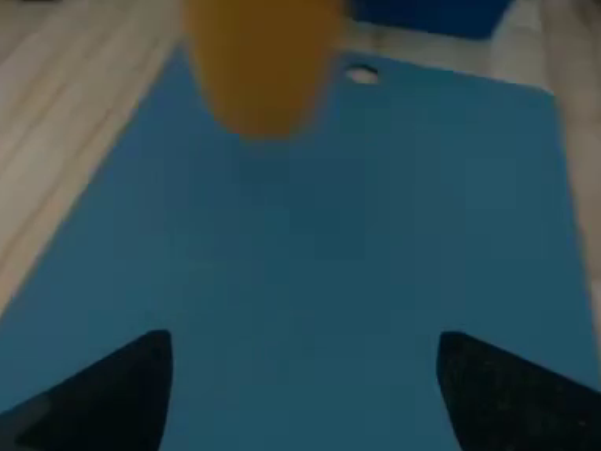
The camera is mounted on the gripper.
the placemat at pixel (296, 266) forward separation from fingertips along the gripper's axis (metres) = 0.154
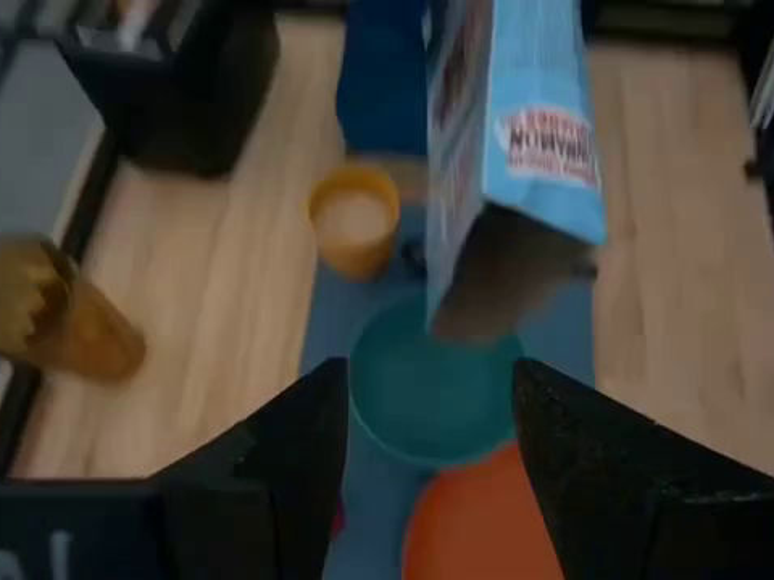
the small orange cup at pixel (353, 218) forward separation from fingertips along the gripper's axis (metres) = 0.363
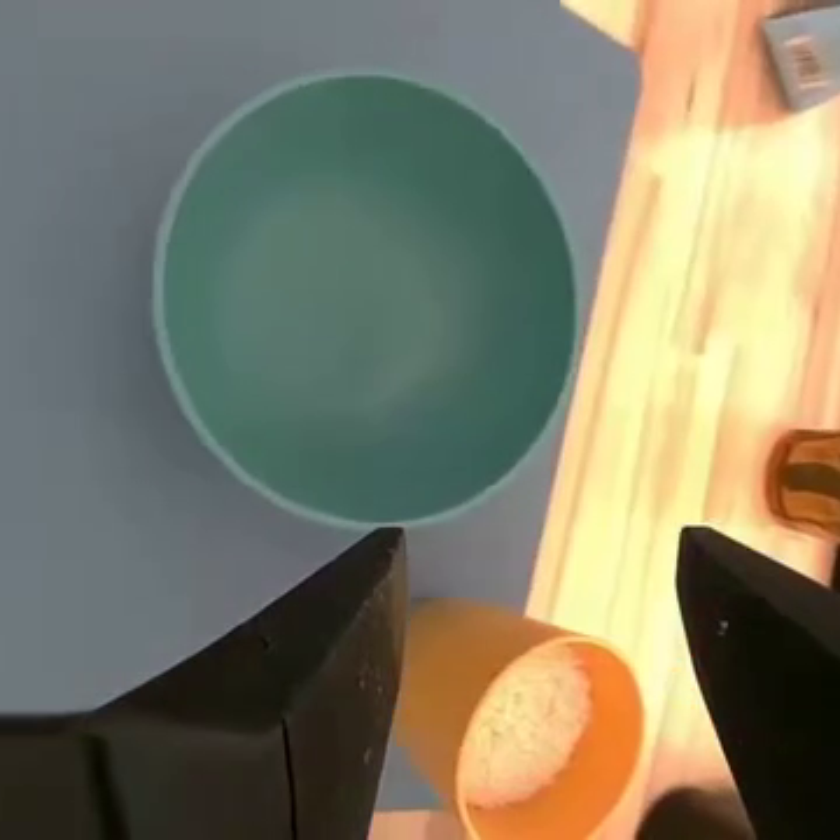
the bowl at pixel (362, 295) forward separation from fingertips along the gripper's axis (metres) = 0.219
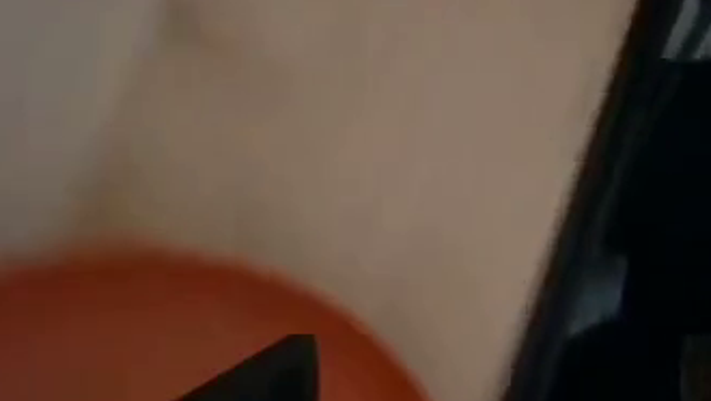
the round orange plate at pixel (76, 389) forward separation from fingertips along the gripper's axis (metres) = 0.076
